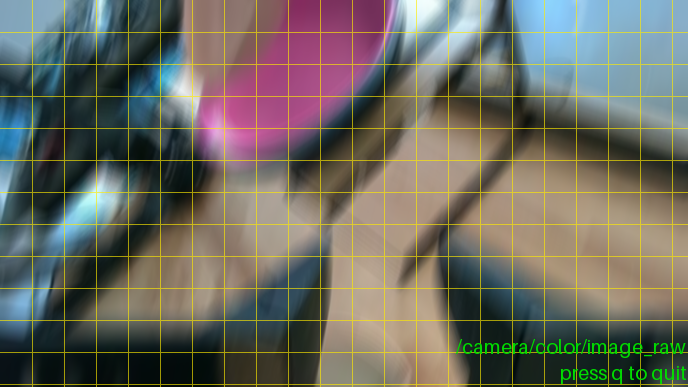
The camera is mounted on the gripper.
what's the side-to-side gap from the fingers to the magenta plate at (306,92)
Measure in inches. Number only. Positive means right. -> -1.9
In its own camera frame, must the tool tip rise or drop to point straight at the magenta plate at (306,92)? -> up
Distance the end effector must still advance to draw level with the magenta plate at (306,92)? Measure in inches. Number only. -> 8.3
